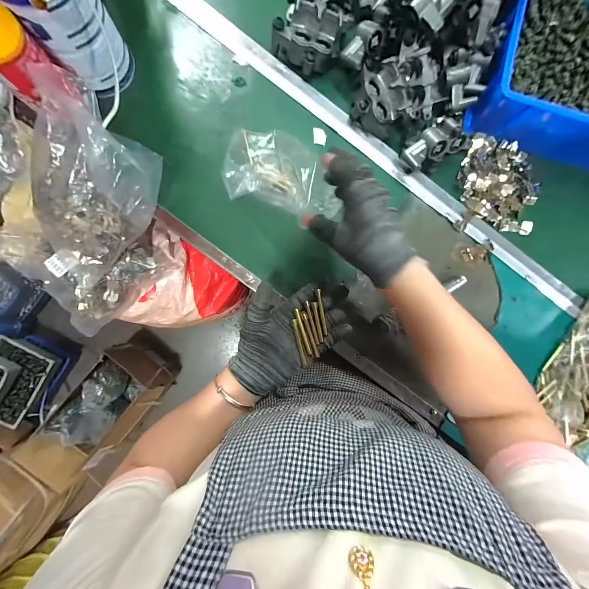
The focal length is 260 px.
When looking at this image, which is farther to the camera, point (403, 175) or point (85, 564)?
point (403, 175)

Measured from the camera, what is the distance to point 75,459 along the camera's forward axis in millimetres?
887

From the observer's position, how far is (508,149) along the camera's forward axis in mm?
456

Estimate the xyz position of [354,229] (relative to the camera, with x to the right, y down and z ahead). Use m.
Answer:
(0.058, -0.063, 0.258)

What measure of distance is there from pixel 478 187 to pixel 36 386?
4.556 feet

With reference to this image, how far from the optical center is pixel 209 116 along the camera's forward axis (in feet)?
1.370

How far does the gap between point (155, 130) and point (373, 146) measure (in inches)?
13.66

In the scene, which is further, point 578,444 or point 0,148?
point 0,148

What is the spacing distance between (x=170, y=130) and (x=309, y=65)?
240 mm

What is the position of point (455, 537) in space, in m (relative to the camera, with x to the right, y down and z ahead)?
(0.101, 0.153, 0.166)

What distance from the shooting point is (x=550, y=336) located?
44.4cm

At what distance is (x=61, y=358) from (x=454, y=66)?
53.43 inches

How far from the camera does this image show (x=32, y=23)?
0.961 ft

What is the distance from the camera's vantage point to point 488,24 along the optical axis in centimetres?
35.9

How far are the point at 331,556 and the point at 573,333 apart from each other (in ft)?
1.716

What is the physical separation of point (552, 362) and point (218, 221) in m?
0.612

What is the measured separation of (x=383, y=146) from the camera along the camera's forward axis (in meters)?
0.439

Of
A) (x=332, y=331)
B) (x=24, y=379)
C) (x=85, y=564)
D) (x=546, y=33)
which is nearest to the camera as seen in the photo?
(x=85, y=564)

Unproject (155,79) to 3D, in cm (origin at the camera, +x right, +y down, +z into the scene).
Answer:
(-21.8, -33.7, 41.4)

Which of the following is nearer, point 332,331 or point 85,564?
point 85,564

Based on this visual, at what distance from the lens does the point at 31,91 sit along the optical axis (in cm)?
32.3

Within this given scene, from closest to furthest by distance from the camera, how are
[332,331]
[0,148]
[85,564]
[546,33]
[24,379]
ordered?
1. [85,564]
2. [332,331]
3. [546,33]
4. [0,148]
5. [24,379]

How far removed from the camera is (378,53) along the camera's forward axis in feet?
1.326
